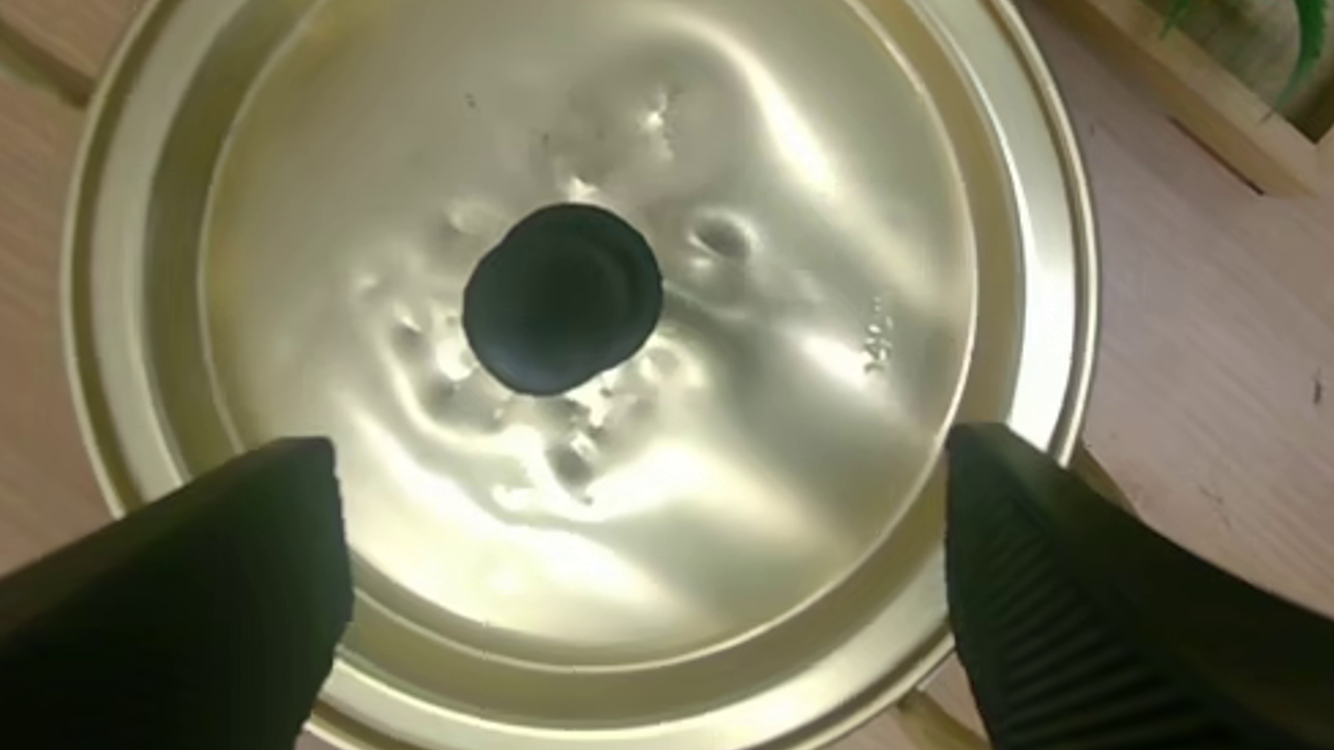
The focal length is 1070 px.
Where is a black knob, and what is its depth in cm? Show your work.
Pixel: (563, 298)
Edges: (472, 343), (650, 248)
Apparent span = sqrt((650 - 472)^2 + (343 - 248)^2) = 202 px
Physical span: about 3.0 cm
Depth = focal length * physical span / apparent span = 1070 * 3.0 / 202 = 15.9 cm
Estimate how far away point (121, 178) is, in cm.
17.2
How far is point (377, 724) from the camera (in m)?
0.177
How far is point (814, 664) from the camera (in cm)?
18.0
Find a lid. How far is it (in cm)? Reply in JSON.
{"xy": [574, 154], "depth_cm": 17.6}
